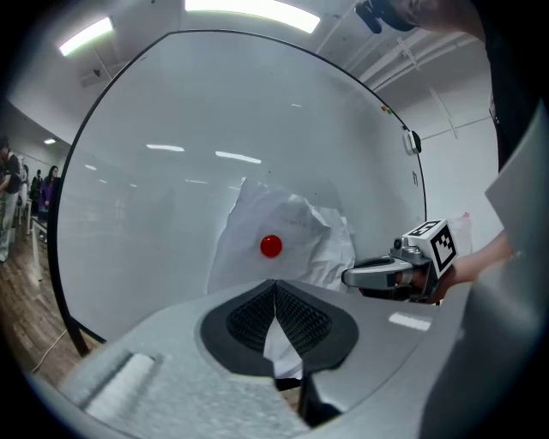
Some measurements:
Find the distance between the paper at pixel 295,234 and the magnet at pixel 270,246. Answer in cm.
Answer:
Approximately 4.1 cm
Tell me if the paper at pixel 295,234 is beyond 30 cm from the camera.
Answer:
Nope
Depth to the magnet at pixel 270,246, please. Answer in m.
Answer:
Approximately 0.175 m
